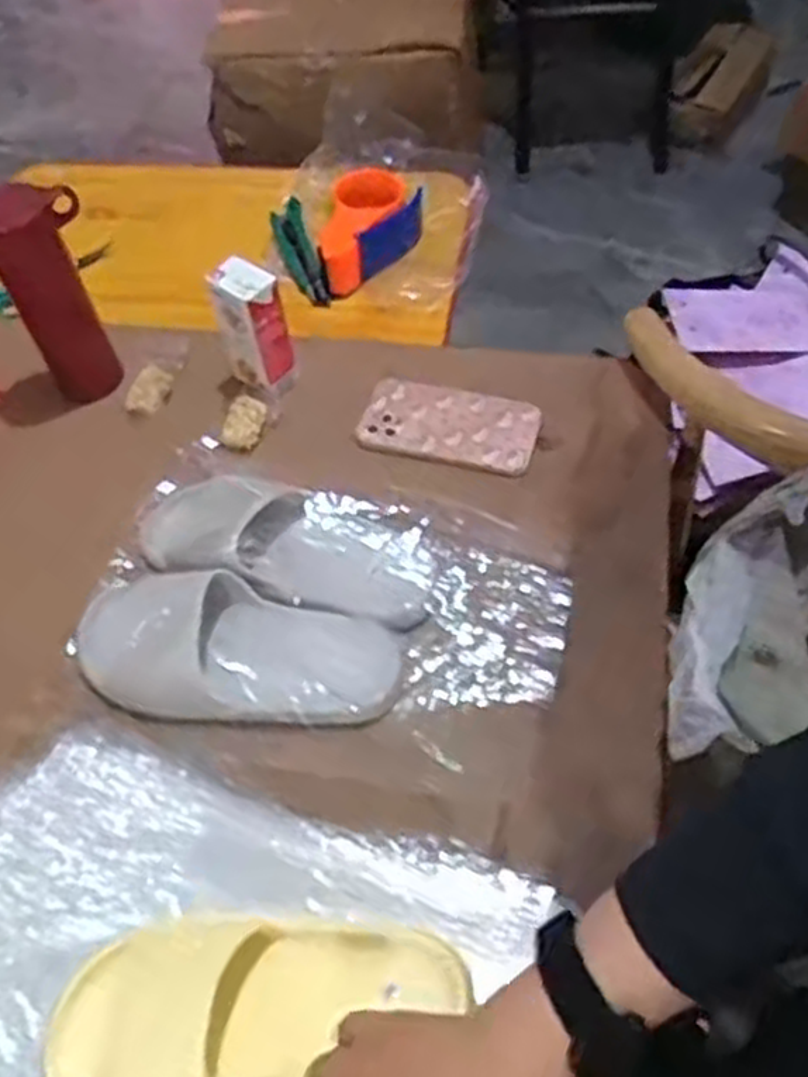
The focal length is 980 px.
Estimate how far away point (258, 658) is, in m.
0.720
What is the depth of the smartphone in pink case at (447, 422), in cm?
90.9
